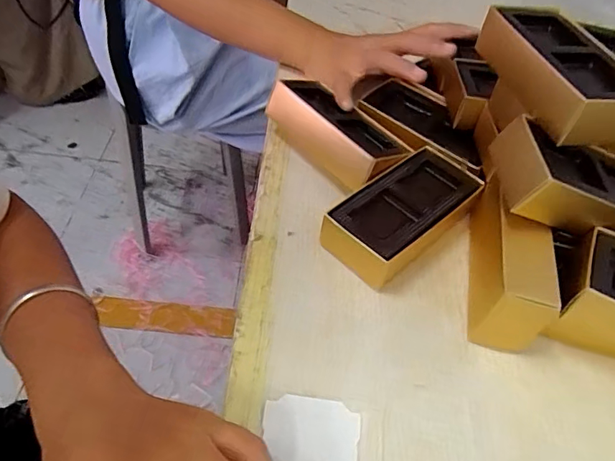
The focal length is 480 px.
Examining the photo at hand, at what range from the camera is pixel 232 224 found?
1.282m

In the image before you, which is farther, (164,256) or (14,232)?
(164,256)

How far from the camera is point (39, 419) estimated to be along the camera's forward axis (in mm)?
236

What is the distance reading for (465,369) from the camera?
0.951 ft

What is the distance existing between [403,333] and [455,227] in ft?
0.349

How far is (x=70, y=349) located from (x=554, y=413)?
279 mm

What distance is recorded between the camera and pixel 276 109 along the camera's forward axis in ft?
1.300

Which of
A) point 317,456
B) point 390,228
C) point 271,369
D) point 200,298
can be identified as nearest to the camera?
point 317,456

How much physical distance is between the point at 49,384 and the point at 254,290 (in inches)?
4.91

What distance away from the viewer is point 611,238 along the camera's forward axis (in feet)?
0.933

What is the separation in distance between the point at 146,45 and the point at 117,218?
2.050 feet

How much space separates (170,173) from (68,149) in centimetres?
31.8

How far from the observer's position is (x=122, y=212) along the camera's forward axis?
4.167ft

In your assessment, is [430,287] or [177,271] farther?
[177,271]

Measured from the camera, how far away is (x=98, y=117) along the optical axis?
1.453 metres

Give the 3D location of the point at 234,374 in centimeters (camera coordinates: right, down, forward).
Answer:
(-4.1, 8.2, 27.5)

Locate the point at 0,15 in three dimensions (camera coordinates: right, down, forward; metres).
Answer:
(-0.781, -0.547, 1.230)

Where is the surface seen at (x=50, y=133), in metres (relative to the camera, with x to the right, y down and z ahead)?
(-0.777, -0.294, 1.460)

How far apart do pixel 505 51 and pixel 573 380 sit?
20.8cm

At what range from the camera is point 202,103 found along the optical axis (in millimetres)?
797

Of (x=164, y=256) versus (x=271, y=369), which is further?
(x=164, y=256)

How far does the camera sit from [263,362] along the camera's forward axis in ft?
0.917

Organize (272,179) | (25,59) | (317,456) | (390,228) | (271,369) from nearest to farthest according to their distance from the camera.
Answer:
(317,456) → (271,369) → (390,228) → (272,179) → (25,59)
